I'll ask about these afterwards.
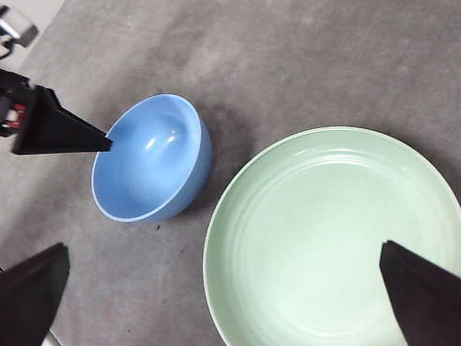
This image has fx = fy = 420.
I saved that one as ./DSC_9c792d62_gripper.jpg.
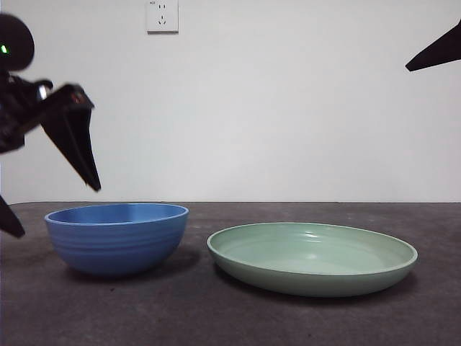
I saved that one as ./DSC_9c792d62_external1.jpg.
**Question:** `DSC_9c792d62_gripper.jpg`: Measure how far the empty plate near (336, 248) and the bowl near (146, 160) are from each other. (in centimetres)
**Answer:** In the real scene, the empty plate near (336, 248) and the bowl near (146, 160) are separated by 23.5 cm, point to point.

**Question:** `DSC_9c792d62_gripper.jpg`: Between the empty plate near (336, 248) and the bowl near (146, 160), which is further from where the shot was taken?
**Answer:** Comparing the empty plate near (336, 248) and the bowl near (146, 160), the more distant object is the bowl.

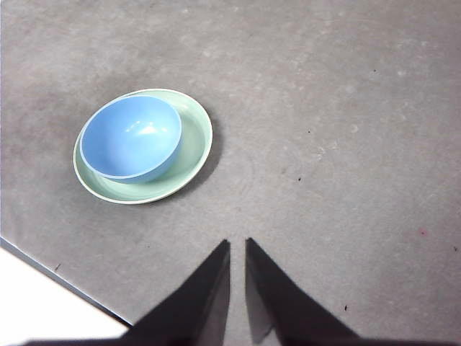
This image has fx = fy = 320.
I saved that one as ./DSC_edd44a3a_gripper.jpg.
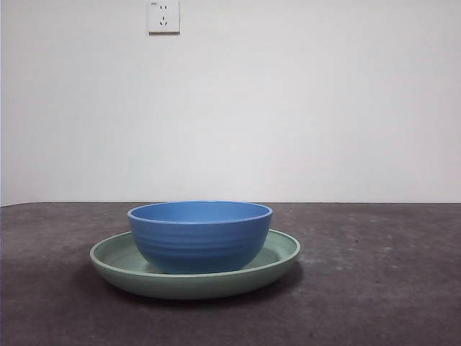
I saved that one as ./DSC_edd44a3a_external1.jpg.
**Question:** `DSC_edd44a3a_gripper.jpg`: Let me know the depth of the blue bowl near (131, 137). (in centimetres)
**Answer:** Looking through the camera, the blue bowl near (131, 137) is about 47.9 cm away.

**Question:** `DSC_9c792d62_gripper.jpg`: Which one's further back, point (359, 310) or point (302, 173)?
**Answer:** From the camera's viewpoint, the farther of point (359, 310) and point (302, 173) is point (302, 173).

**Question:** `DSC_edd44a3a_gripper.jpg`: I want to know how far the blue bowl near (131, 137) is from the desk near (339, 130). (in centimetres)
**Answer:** distance from the blue bowl near (131, 137) to the desk near (339, 130) is roughly 30.5 cm

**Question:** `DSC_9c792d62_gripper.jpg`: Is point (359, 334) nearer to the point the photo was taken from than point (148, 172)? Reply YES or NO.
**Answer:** YES

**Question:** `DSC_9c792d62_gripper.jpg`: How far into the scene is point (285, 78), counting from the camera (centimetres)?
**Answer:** Point (285, 78) appears at a camera distance of 42.9 cm.

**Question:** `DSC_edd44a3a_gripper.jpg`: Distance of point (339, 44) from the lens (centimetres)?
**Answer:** Along the camera's viewing axis, point (339, 44) is 56.5 cm out.

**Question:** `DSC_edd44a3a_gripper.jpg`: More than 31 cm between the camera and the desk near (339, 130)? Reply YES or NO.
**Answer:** YES

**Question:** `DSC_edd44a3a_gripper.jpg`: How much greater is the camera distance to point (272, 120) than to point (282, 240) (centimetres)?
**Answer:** The additional distance from the camera to point (272, 120), beyond point (282, 240), is 9.3 cm.

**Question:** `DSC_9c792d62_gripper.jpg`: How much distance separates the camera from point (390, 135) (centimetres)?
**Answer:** Point (390, 135) is at a depth of 35.0 cm.

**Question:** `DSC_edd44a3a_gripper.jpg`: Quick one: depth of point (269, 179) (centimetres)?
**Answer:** Point (269, 179) has a depth from the camera of 44.4 cm.

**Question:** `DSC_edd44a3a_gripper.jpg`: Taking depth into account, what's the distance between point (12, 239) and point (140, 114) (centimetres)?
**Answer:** The estimated distance from point (140, 114) to point (12, 239) is 23.8 cm.

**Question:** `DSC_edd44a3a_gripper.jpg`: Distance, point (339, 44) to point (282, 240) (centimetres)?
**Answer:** The actual distance between point (339, 44) and point (282, 240) is close to 36.6 cm.

